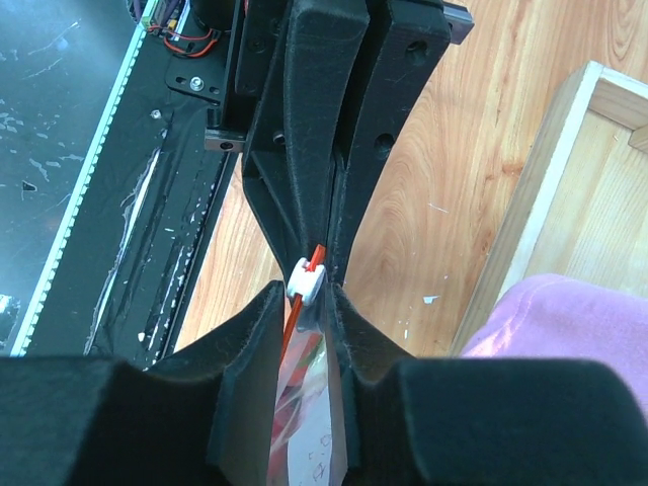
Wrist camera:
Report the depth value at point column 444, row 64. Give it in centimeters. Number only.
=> 42.8
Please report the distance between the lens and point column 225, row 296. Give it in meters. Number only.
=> 0.382
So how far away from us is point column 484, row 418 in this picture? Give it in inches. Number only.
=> 1.2
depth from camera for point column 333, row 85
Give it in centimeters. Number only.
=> 12.3
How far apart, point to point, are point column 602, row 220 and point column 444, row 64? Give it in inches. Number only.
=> 9.3
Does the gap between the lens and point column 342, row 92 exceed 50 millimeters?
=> yes
